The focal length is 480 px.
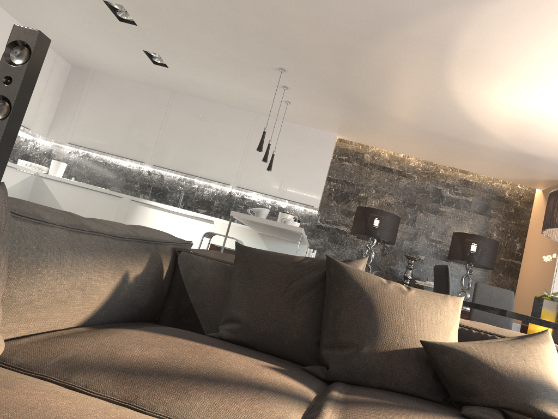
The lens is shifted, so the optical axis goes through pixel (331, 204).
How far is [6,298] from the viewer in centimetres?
104

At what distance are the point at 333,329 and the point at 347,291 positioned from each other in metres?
0.13

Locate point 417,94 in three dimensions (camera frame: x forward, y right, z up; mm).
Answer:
(4451, 799, 1026)

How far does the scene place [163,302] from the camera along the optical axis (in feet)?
5.61

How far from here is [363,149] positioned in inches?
265

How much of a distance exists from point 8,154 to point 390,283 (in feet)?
4.54

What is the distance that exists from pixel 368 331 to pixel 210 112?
18.1 feet

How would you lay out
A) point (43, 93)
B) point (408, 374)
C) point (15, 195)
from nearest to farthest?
point (408, 374) → point (15, 195) → point (43, 93)

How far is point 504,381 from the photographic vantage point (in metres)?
1.25

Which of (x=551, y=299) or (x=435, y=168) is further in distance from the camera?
(x=435, y=168)

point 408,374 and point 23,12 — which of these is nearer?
point 408,374

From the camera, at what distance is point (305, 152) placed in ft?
20.8

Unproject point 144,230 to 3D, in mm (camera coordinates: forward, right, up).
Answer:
(1737, -678, -93)

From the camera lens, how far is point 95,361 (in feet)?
3.32

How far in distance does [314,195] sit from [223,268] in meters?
4.54

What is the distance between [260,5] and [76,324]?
2.97 meters

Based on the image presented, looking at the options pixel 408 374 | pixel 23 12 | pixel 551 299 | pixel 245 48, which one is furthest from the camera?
pixel 23 12

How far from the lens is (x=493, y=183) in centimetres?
672

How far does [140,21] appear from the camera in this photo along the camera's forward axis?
14.5ft

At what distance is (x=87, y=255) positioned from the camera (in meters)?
1.27

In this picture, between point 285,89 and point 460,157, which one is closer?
point 285,89

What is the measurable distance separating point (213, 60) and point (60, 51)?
2386mm

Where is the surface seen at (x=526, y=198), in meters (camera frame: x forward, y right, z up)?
(6.70, 2.72, 0.08)
